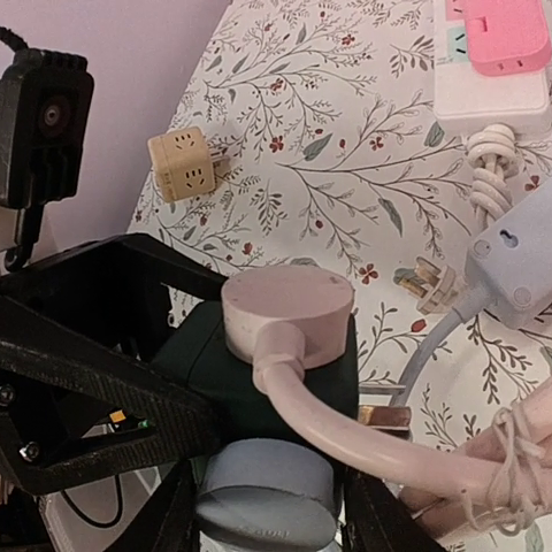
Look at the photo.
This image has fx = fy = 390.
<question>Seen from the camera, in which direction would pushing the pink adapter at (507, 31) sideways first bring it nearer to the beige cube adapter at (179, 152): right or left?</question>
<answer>left</answer>
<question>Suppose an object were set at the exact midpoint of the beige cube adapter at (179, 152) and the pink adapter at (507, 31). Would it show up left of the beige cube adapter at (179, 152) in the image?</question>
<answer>no</answer>
